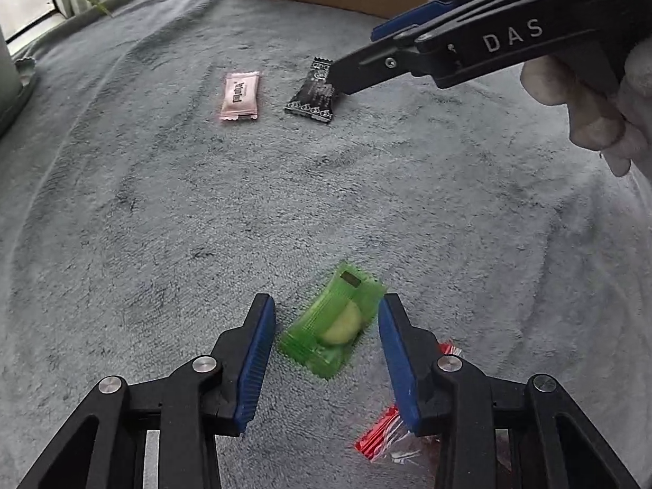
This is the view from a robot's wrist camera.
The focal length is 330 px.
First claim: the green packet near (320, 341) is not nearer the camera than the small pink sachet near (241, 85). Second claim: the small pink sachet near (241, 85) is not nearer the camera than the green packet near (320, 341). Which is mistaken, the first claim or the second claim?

the first claim

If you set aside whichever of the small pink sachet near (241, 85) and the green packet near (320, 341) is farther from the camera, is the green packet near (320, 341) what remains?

yes

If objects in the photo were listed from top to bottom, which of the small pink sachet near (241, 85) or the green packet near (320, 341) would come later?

the green packet

